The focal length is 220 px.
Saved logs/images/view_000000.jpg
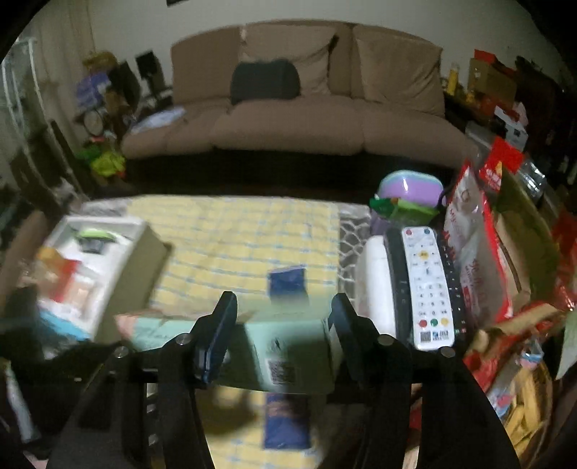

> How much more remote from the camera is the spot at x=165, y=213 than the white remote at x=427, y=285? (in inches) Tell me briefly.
About 10.8in further away.
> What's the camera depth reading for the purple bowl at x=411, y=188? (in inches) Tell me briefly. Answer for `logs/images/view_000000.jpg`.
11.6in from the camera.
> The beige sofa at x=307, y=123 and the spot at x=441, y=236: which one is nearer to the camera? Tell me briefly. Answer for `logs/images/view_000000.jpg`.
the spot at x=441, y=236
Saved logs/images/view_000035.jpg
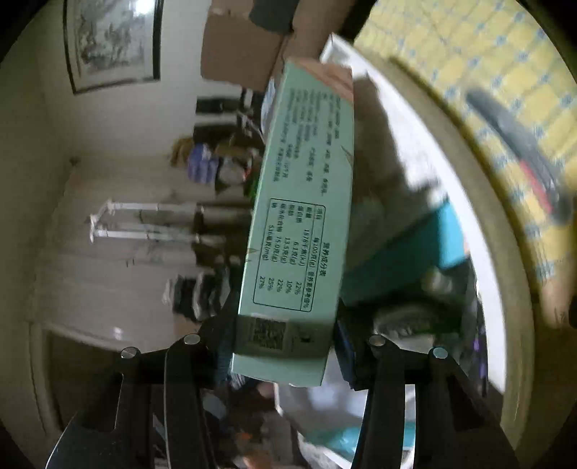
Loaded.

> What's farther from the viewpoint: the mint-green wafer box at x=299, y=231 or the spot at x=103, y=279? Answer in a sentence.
It's the spot at x=103, y=279.
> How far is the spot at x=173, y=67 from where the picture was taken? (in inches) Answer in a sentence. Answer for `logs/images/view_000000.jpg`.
The camera is 41.0in from the spot at x=173, y=67.
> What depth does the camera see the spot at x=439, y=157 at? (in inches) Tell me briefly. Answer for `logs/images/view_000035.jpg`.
Depth: 3.2in.
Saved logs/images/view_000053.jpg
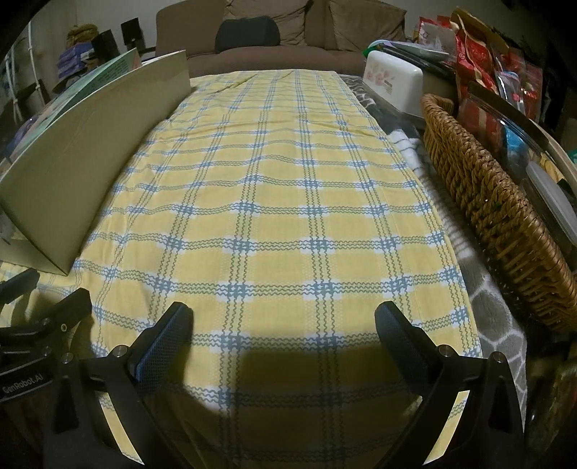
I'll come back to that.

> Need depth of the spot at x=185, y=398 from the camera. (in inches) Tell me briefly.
Approximately 3.1in.
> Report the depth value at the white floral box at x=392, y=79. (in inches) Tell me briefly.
Around 9.0in.
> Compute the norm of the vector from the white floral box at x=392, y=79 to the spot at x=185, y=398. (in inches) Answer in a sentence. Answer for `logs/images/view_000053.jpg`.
I get 15.6in.
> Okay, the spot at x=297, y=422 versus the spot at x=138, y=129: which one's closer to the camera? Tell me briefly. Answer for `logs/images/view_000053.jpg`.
Should be the spot at x=297, y=422.
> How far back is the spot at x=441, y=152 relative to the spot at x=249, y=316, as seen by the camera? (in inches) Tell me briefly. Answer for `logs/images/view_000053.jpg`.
Around 1.0in, I think.
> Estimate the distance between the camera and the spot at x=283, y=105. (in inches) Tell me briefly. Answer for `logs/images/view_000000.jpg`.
Approximately 34.8in.
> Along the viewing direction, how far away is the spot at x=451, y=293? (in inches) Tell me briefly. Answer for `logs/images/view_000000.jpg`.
Looks like 6.6in.
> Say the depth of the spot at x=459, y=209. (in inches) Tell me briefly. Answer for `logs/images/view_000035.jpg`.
Depth: 2.9in.
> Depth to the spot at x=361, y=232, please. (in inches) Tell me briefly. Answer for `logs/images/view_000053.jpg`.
Close to 5.5in.
